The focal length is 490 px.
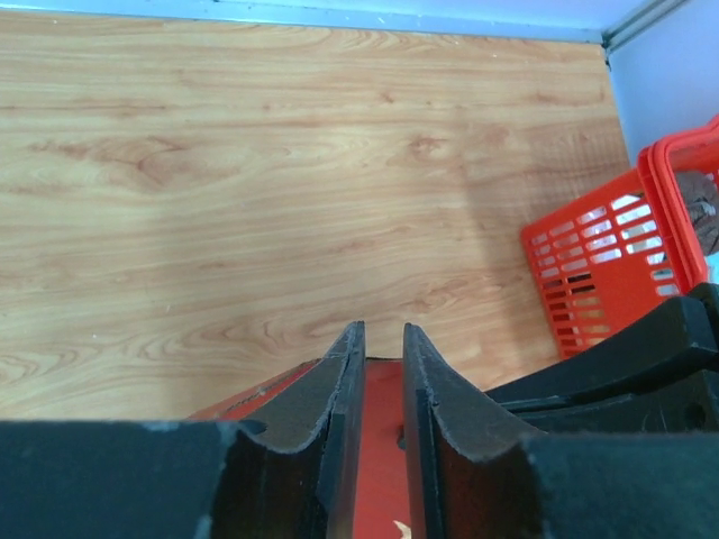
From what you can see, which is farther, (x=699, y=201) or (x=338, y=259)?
(x=699, y=201)

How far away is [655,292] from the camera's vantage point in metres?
0.444

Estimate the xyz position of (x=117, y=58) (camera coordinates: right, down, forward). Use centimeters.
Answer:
(-23.6, -20.6, 48.7)

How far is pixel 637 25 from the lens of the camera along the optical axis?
735 mm

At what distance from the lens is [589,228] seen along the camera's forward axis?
50.6 cm

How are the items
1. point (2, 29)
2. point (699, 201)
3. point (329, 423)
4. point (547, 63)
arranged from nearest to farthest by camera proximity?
point (329, 423)
point (2, 29)
point (699, 201)
point (547, 63)

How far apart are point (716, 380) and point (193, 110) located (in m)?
0.501

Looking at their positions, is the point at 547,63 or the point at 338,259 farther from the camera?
the point at 547,63

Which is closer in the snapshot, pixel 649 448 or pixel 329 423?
pixel 649 448

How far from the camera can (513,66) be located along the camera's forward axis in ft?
2.209

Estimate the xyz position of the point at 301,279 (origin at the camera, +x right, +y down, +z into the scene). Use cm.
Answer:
(-6.0, 1.0, 51.9)

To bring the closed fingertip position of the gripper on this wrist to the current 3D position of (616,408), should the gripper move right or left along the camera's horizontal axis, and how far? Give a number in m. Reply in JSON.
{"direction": "right", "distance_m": 0.077}

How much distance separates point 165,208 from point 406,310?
27.4 centimetres

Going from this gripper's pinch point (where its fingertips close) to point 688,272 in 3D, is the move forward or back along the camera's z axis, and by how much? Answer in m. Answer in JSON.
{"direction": "forward", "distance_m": 0.245}

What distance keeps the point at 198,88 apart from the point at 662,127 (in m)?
0.685

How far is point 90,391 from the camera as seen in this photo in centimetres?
43.7

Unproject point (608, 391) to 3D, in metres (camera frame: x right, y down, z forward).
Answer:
(0.085, 0.042, 0.160)

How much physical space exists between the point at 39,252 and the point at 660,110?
84.5cm

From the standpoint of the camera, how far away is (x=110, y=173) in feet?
1.542

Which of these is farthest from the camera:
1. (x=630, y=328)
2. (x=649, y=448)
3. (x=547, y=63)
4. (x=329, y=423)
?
(x=547, y=63)

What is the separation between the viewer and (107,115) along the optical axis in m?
0.476

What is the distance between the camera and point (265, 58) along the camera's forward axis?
0.542 metres

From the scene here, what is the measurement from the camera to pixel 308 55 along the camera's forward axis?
1.843ft

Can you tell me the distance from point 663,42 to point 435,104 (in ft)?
1.347

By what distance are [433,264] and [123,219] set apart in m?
0.331

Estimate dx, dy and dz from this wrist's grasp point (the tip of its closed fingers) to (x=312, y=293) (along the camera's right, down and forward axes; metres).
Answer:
(-0.056, 0.007, 0.371)

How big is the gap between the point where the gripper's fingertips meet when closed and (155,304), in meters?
0.374
